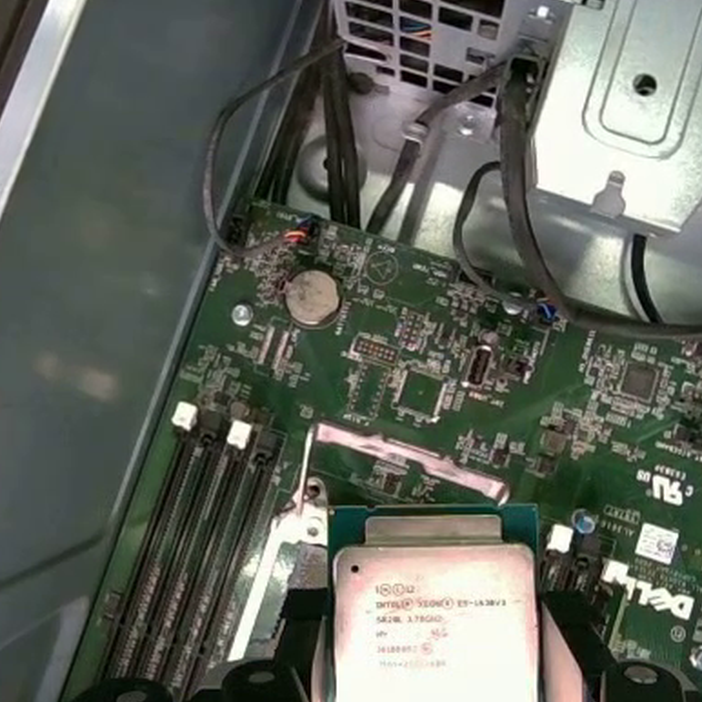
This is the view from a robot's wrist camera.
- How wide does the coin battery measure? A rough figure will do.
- 0.02 m
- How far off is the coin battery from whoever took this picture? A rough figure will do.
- 0.27 m
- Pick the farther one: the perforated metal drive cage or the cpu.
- the perforated metal drive cage
